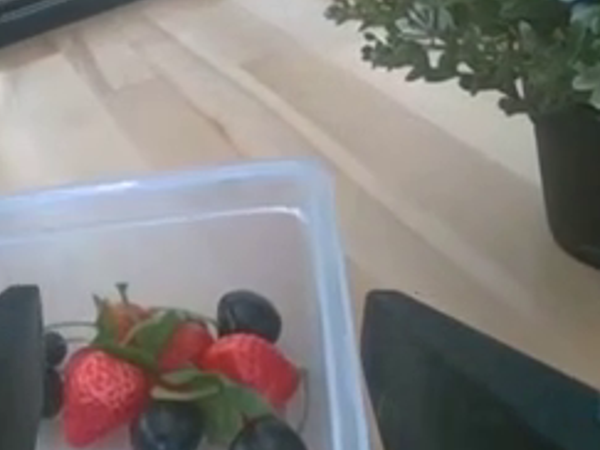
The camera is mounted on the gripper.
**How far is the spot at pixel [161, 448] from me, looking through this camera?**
26.8 centimeters

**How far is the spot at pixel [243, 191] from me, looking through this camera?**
30.6 centimeters

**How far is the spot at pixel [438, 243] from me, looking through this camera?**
35.9 centimeters

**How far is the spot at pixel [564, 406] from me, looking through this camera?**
7.8 centimeters

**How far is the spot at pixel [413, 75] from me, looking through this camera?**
26.6 centimeters

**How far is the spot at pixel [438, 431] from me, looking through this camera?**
9.1 centimeters

